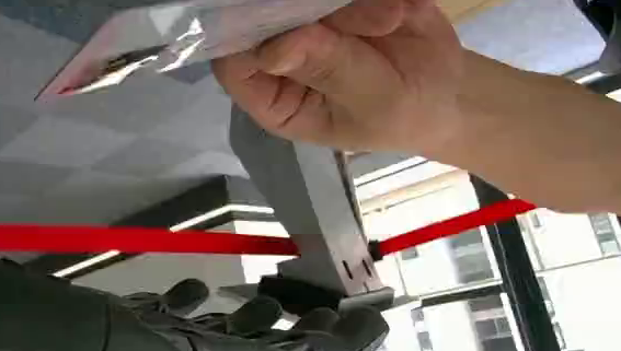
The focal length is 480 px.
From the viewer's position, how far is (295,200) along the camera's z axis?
111.8 cm

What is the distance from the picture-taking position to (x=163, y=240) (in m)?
0.85

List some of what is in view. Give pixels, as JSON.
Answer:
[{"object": "card", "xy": [220, 19]}]

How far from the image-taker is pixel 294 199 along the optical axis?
1118 millimetres

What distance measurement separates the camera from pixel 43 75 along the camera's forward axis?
1692mm

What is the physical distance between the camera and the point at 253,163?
3.960 feet

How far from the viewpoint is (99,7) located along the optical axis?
4.762 feet

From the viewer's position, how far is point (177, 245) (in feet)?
2.87

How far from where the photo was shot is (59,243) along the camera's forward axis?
2.299 ft
